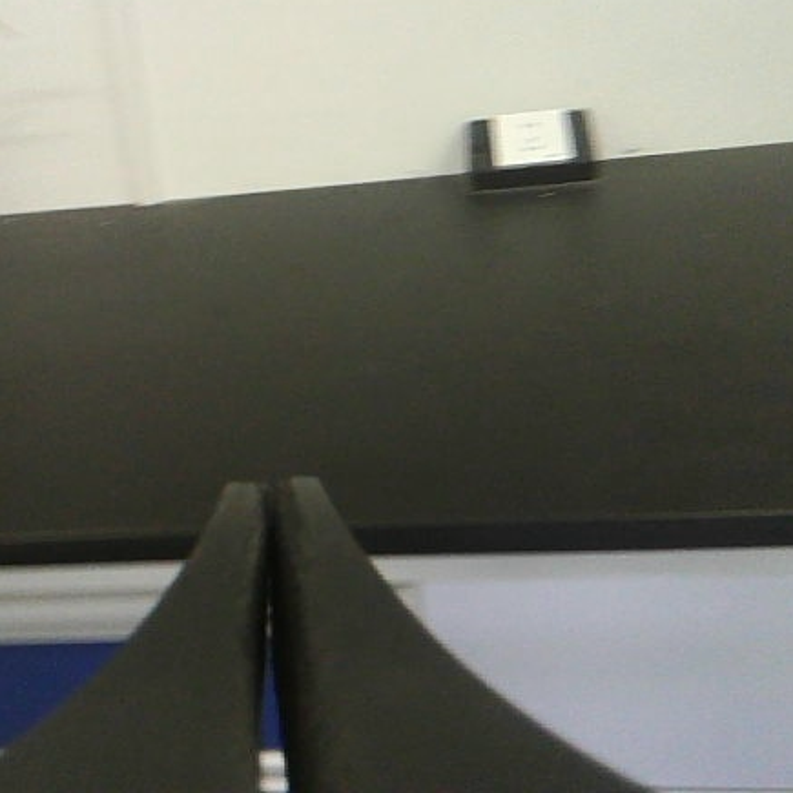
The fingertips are 24cm off the work surface.
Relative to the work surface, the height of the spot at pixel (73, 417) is 0cm.
